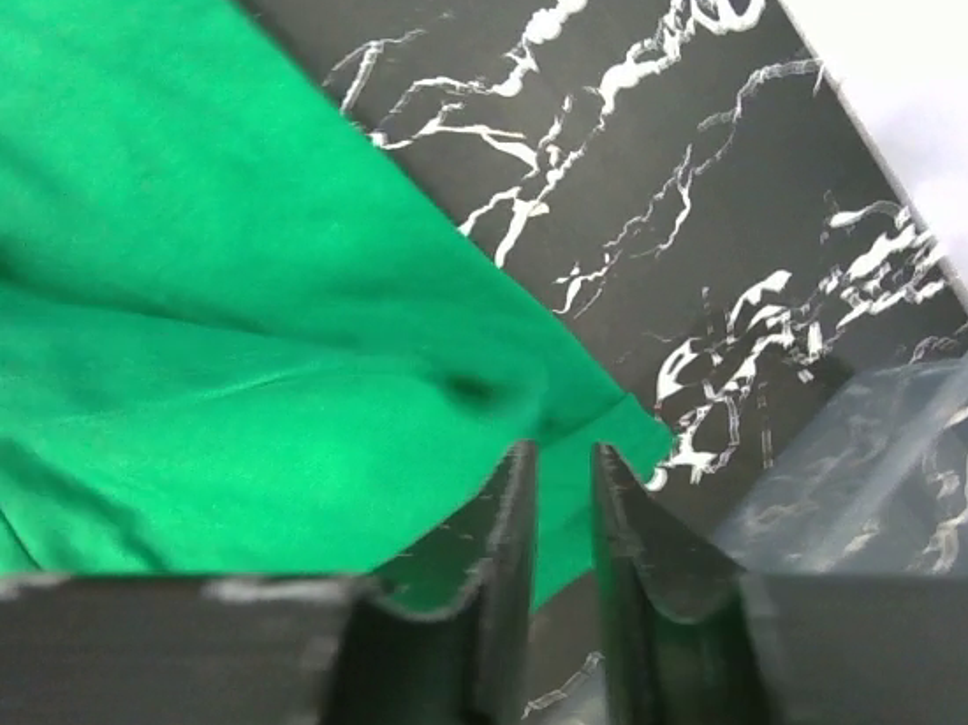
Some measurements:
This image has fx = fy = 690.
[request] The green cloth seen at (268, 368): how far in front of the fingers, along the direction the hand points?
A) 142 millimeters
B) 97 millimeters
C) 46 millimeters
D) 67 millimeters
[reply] D) 67 millimeters
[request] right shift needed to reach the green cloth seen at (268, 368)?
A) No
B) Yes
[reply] A) No
